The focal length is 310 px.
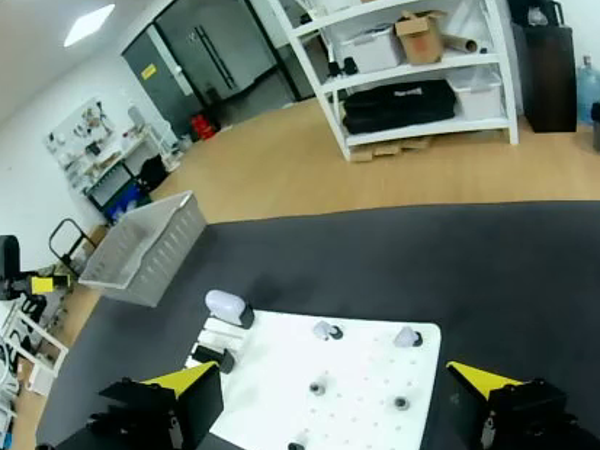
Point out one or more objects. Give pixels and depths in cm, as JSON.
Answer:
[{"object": "board", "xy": [333, 431], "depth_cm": 21.7}]

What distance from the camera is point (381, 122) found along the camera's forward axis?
6.274ft

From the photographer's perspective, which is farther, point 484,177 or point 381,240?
point 484,177

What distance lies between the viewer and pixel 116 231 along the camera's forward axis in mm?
730

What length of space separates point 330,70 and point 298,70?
2.058m

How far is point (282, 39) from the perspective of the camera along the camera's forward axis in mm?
3349

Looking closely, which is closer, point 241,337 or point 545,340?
point 545,340

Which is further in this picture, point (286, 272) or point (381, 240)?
point (286, 272)

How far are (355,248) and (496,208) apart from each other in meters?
0.185

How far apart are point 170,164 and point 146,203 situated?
93.0cm

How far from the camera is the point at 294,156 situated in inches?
102.96

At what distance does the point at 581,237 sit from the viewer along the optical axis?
8.96 inches

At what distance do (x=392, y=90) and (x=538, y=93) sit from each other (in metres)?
0.968

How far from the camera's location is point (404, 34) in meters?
1.293

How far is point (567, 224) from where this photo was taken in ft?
0.815

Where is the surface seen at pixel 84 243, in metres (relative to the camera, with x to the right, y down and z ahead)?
(-2.762, 0.131, 3.225)

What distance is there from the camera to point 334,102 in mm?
1985

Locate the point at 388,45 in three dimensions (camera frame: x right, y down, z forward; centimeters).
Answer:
(43.8, -99.7, 142.6)
